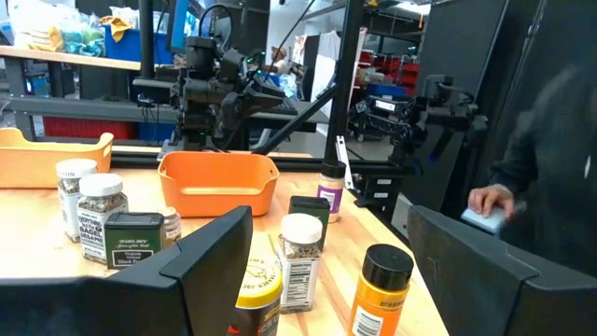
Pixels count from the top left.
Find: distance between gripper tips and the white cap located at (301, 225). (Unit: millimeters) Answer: Around 214 mm, I'd say.
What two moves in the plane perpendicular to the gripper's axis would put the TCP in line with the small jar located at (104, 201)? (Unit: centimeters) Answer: The gripper should go 25 cm left and 11 cm down.
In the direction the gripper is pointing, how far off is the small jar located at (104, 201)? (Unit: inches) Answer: I'd say 9 in.
